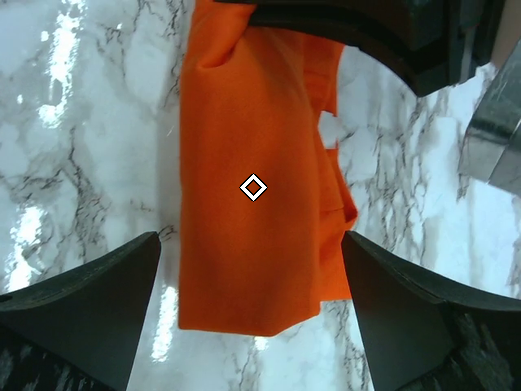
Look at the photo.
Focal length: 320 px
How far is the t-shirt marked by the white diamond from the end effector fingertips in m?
0.027 metres
